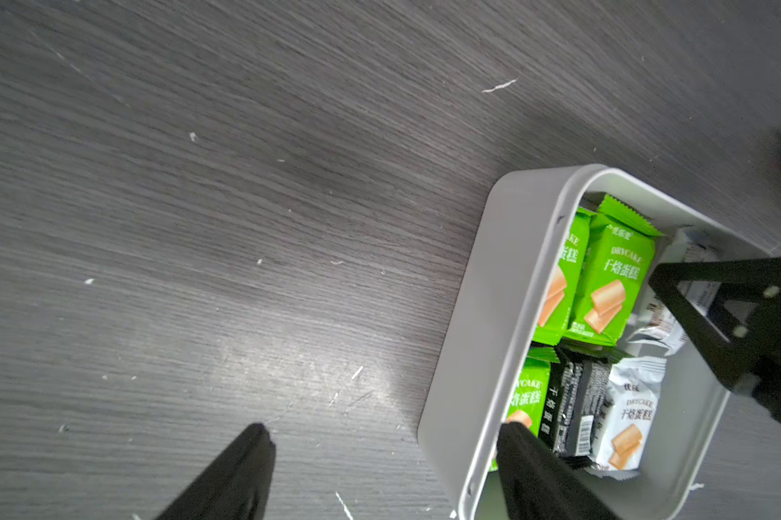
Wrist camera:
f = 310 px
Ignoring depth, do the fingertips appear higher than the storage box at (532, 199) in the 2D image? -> no
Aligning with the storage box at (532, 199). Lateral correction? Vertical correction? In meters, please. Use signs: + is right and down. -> [0.076, -0.049]
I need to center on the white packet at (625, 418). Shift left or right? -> right
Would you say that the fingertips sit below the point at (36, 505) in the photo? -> no
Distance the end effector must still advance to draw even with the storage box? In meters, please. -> 0.084
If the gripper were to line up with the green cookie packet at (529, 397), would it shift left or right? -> right
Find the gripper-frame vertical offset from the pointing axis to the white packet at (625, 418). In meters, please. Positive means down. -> 0.091
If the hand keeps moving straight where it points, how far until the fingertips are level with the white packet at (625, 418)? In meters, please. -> 0.082
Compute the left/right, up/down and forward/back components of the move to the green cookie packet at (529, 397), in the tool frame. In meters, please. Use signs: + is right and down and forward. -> [0.088, 0.052, 0.064]
